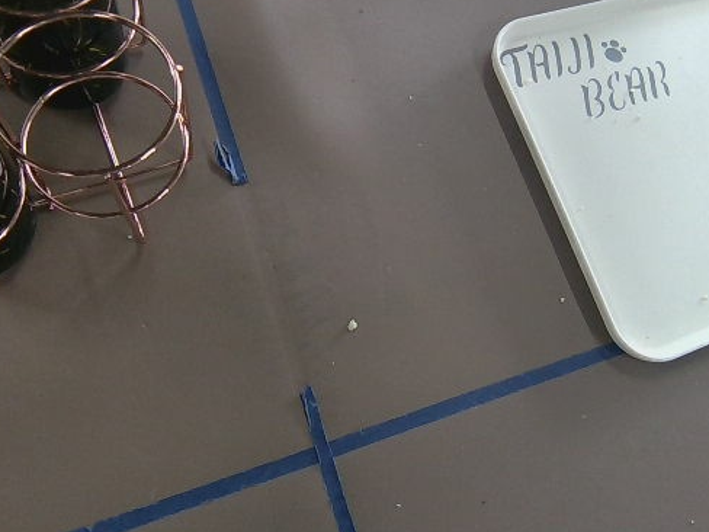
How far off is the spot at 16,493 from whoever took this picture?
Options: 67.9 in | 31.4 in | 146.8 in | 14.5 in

14.5 in

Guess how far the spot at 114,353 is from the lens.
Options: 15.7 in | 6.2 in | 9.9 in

15.7 in

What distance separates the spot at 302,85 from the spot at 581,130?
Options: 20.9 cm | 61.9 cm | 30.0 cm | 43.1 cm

20.9 cm

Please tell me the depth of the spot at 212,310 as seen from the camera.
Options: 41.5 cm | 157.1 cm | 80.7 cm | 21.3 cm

41.5 cm

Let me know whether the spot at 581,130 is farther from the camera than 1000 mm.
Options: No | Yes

No

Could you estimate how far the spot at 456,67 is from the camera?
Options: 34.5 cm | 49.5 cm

49.5 cm

